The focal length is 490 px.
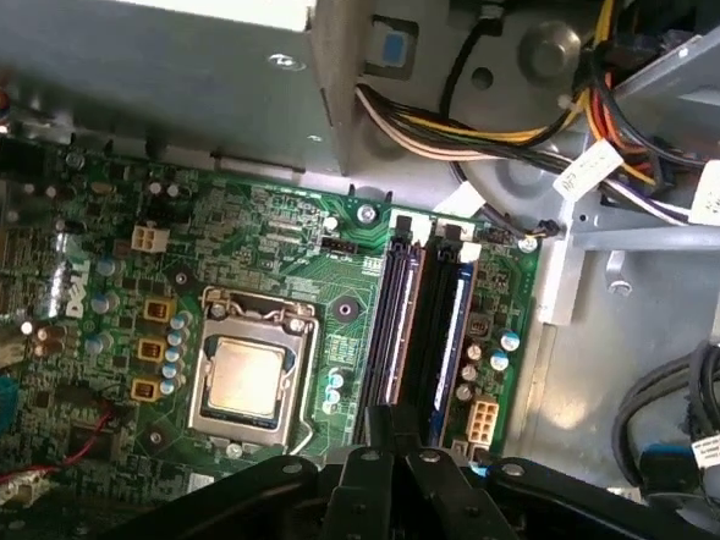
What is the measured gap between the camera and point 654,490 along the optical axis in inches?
8.15

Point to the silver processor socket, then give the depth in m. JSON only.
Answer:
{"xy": [251, 378], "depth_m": 0.211}

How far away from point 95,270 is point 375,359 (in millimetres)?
132

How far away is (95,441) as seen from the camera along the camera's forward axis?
21.8cm

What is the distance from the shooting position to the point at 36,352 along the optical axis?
0.217 m

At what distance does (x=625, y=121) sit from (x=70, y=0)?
0.143 meters

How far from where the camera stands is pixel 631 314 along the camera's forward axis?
0.766 ft

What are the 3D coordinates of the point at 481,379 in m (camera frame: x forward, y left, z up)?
(0.213, -0.053, -0.048)

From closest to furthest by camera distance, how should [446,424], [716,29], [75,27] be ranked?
1. [75,27]
2. [716,29]
3. [446,424]

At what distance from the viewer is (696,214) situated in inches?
4.79

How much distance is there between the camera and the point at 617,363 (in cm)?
23.5

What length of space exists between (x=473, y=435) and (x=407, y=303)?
6.6 cm

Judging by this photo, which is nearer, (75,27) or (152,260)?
(75,27)

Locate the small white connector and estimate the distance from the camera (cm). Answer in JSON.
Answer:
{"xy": [484, 418], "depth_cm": 20.7}

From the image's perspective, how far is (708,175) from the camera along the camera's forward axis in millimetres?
121

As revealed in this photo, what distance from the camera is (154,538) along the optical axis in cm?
7.8

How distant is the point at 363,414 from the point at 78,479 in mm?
138

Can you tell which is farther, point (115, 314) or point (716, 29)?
point (115, 314)

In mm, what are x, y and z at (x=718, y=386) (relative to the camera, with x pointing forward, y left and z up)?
(231, -171, -56)
